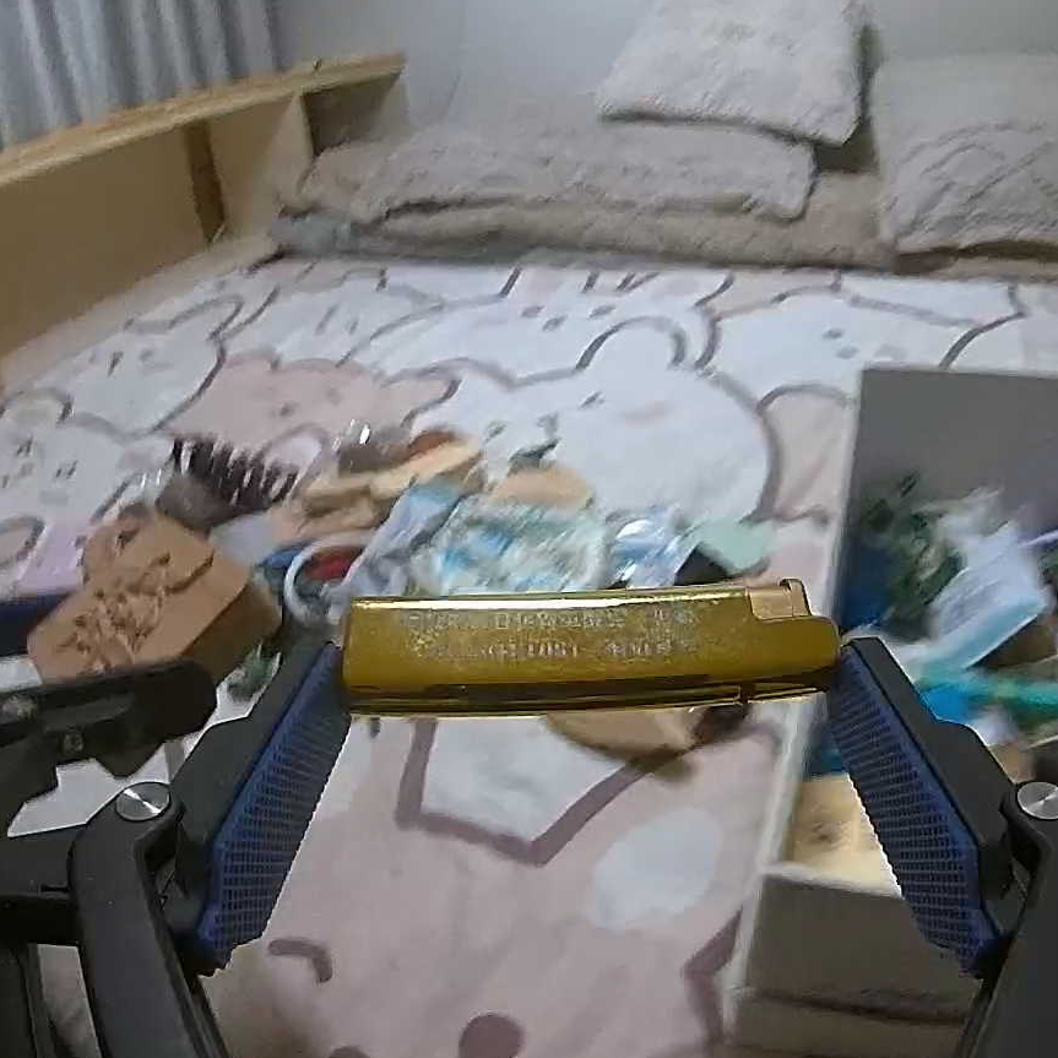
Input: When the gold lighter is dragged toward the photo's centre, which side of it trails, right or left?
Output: right
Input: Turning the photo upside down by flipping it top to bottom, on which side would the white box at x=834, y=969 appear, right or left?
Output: right
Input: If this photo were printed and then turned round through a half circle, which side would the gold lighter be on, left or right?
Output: left
